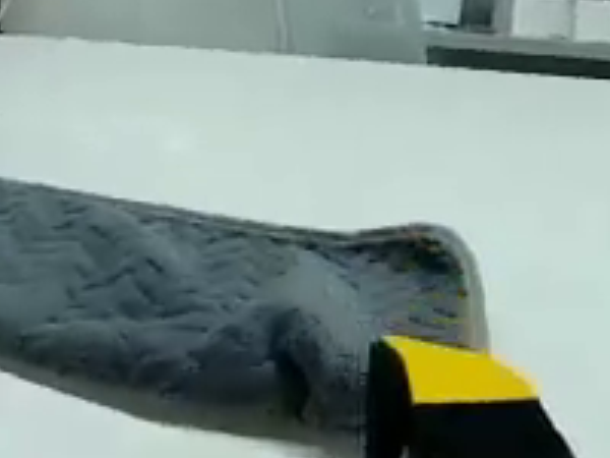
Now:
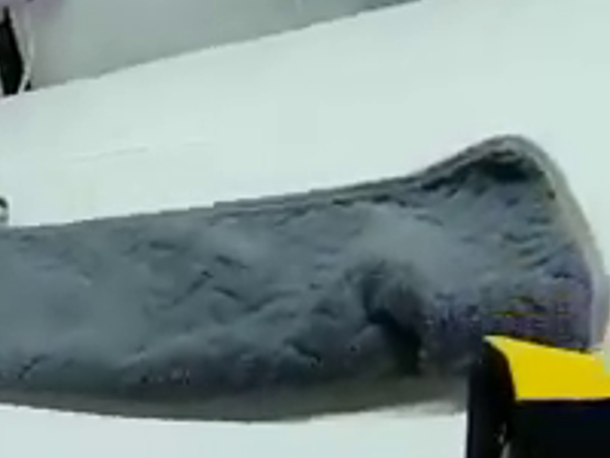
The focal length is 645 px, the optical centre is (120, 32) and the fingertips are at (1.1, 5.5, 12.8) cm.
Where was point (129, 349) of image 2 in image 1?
[43, 319]
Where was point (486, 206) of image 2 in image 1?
[402, 284]
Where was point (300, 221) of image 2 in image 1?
[230, 245]
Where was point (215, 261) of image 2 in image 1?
[142, 259]
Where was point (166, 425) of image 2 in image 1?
[62, 400]
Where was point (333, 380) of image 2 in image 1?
[224, 403]
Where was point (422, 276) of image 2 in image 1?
[328, 330]
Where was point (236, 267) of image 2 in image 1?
[160, 271]
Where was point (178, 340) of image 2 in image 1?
[91, 324]
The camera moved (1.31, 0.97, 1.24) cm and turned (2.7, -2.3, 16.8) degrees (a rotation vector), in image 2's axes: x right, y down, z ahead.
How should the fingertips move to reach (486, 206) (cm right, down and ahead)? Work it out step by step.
In image 1: (402, 284)
Lens distortion: too large to triangulate
Depth by eye ≈ 24.3 cm
Right of the camera ≈ 16.1 cm
Down from the camera ≈ 7.6 cm
From the fingertips = (right, down, depth) - fingertips = (16.1, 7.6, 24.3) - (1.1, 5.5, 12.8) = (15.0, 2.1, 11.5) cm
Between the fingers? no
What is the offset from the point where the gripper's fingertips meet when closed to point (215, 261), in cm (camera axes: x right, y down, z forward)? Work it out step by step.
In image 1: (142, 259)
Lens distortion: large, but it has little effect on this depth
With the camera's turn undone = (142, 259) rotated by (-2.7, 2.3, -16.8) degrees = (239, 274)
Parallax in x = 239 - 215 = 24 px
Pixels from centre = 239 - 120 = 119 px
Depth = (focal length × move right - pixels from centre × move ahead) / parallax = (645 × 1.31 - 119 × 1.24) / 24 = (844.95 - 147.56) / 24 = 697.39 / 24 = 29.1 cm
Right of the camera ≈ 4.5 cm
Down from the camera ≈ 10.8 cm
From the fingertips = (right, down, depth) - fingertips = (4.5, 10.8, 29.1) - (1.1, 5.5, 12.8) = (3.4, 5.3, 16.3) cm
Between the fingers? no
